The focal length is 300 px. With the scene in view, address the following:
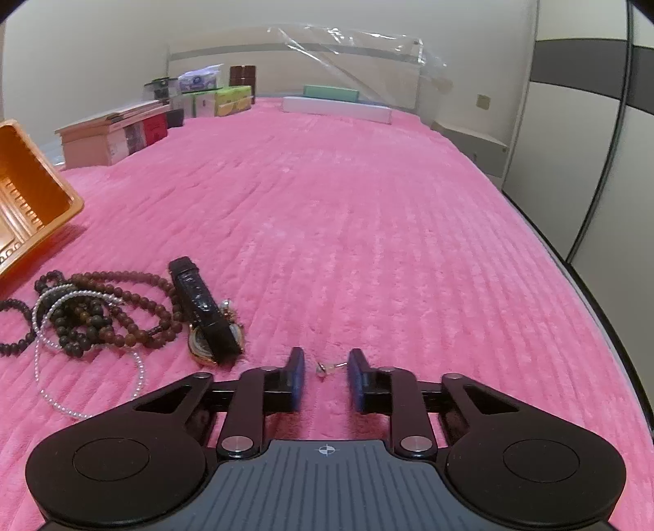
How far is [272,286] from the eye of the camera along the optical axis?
0.216m

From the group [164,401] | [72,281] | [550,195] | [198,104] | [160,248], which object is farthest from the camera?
[550,195]

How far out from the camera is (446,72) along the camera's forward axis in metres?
1.428

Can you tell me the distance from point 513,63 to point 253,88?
5.372 ft

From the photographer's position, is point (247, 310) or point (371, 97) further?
point (371, 97)

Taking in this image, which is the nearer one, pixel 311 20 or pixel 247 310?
pixel 247 310

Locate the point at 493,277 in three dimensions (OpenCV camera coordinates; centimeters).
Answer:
(15.3, -0.3, 24.9)

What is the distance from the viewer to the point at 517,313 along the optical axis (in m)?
0.213

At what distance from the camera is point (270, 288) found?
0.215m

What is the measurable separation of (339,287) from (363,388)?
134mm

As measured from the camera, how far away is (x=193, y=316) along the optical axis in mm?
167

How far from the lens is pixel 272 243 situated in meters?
0.261

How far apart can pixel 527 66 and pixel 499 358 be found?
2173 mm

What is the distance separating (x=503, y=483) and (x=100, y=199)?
0.471m

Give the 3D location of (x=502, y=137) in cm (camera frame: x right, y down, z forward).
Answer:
(118.5, -95.9, 162.7)

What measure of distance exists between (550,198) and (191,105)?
5.469ft

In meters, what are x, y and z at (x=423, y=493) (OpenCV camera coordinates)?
(0.017, 0.038, 0.042)

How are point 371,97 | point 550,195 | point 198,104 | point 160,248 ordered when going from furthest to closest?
point 371,97 > point 550,195 > point 198,104 > point 160,248

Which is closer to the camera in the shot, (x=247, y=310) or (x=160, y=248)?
(x=247, y=310)

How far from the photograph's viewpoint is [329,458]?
0.174ft

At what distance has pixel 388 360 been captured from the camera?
6.80 inches

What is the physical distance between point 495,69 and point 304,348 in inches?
83.28

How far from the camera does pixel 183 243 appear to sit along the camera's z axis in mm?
251
